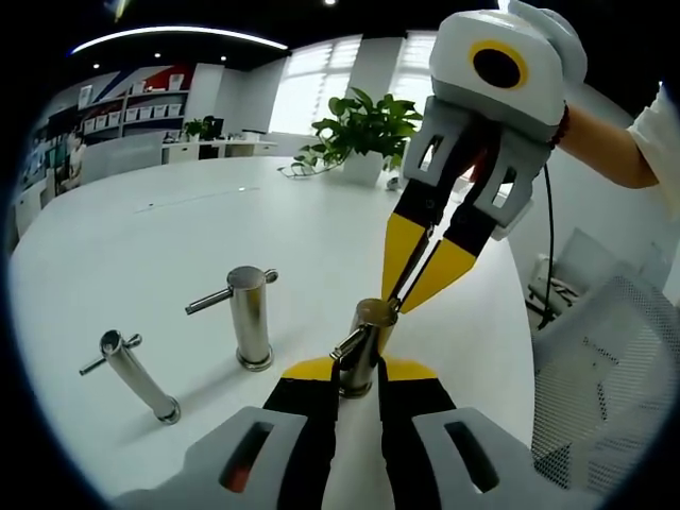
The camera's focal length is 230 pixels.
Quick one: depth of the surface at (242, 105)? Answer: Approximately 145.9 inches
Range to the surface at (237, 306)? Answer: Approximately 3.7 inches
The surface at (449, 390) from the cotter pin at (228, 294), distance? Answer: Approximately 6.1 inches
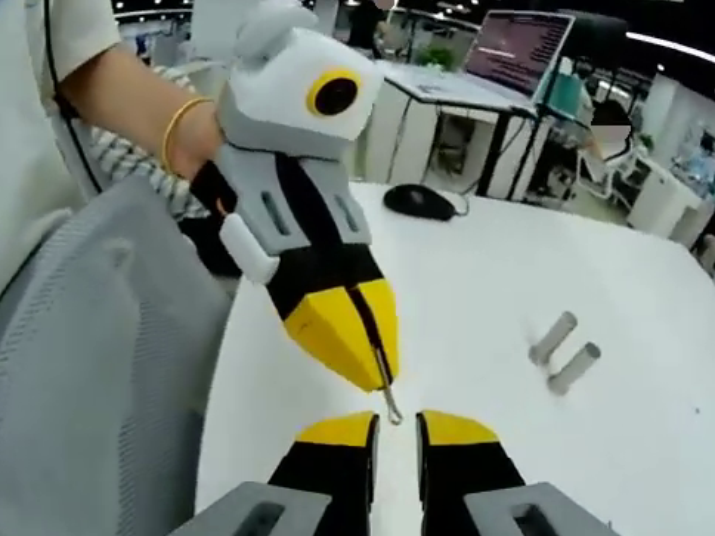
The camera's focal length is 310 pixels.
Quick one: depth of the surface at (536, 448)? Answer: Approximately 8.0 inches
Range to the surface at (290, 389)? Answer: Approximately 9.4 inches
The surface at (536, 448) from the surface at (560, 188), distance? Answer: Approximately 95.0 inches
